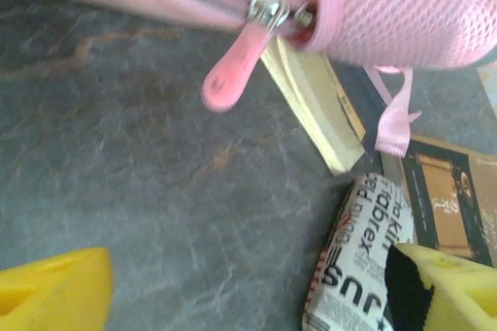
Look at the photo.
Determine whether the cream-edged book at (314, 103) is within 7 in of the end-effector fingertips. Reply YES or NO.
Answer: NO.
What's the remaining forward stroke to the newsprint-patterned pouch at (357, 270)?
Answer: 122 mm.
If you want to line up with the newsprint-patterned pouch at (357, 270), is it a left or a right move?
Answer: Right.
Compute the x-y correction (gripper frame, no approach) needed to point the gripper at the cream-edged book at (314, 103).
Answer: Right: 58 mm, down: 56 mm.
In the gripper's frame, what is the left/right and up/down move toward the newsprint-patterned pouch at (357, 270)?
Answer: Right: 76 mm, down: 131 mm.
